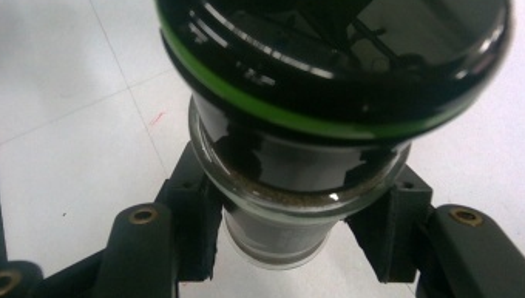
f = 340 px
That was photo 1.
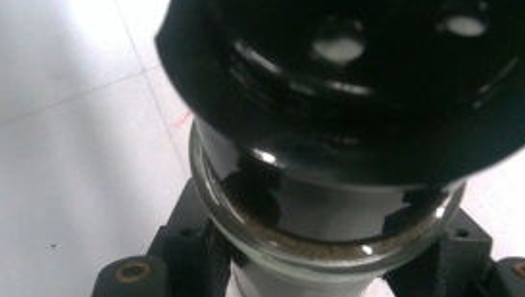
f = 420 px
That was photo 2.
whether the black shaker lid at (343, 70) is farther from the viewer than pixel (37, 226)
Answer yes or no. no
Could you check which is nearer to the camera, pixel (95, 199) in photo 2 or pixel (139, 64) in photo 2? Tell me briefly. Closer: pixel (95, 199) in photo 2
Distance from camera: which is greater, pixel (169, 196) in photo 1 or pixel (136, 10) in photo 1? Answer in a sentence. Pixel (136, 10) in photo 1 is deeper.
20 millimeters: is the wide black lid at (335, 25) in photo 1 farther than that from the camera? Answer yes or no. yes
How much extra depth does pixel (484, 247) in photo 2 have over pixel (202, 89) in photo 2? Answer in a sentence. That's about 24 millimeters.
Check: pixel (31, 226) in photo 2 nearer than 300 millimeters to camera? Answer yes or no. yes
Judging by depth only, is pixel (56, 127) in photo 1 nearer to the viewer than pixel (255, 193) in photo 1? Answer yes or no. no
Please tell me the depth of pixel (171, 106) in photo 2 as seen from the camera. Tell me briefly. About 229 millimeters from the camera.
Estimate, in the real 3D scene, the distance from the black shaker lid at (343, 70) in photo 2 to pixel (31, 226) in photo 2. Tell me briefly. Looks like 201 millimeters.
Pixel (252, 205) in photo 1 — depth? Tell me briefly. Roughly 70 millimeters.
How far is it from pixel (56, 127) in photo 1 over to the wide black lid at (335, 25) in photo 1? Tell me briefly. 261 millimeters or so.
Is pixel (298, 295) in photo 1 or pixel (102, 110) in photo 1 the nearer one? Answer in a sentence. Pixel (298, 295) in photo 1 is closer to the camera.
